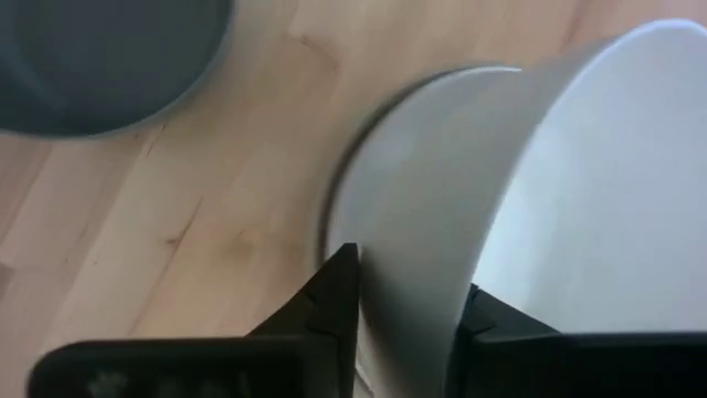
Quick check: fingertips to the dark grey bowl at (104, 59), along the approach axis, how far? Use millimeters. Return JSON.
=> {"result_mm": 137}
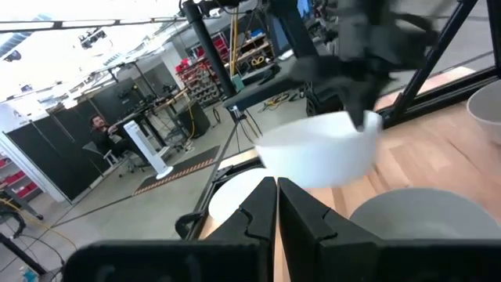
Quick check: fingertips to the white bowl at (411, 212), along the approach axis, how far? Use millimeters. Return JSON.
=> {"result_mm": 200}
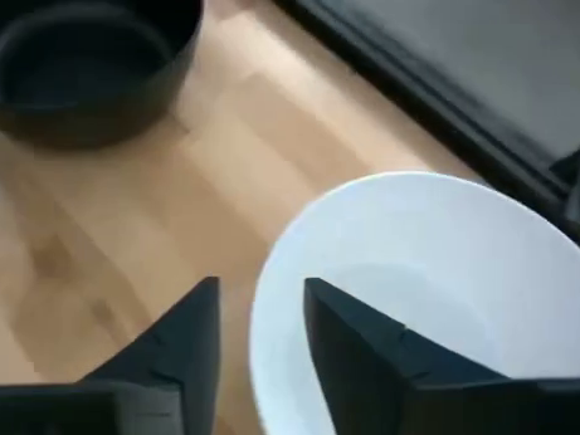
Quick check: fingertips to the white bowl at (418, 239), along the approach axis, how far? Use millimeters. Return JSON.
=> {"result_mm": 105}
